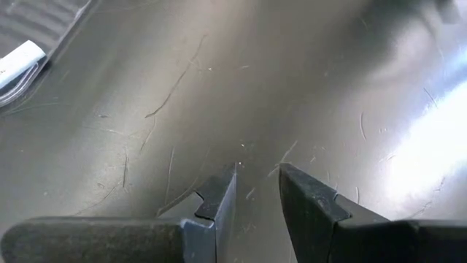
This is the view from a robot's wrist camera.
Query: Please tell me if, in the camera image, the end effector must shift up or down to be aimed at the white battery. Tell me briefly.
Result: Should be up.
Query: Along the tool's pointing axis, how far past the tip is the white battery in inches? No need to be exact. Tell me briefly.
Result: Close to 2 inches.
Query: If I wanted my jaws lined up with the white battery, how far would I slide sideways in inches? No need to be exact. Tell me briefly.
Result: From here, 5 inches to the left.
